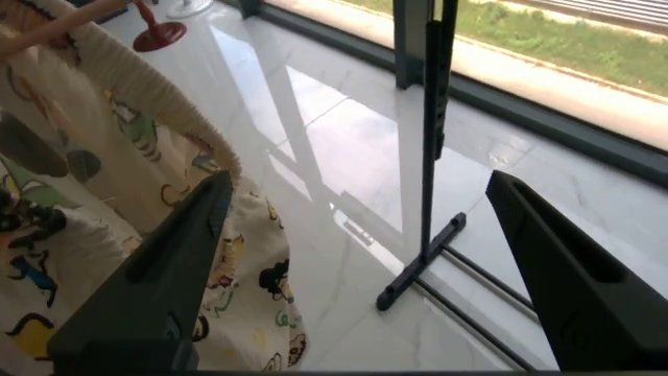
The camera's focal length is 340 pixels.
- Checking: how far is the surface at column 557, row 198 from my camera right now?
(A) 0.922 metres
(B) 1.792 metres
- (A) 0.922 metres
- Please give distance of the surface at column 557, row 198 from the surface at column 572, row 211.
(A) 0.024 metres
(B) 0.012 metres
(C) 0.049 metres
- (C) 0.049 metres
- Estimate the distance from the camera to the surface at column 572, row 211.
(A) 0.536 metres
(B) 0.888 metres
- (B) 0.888 metres
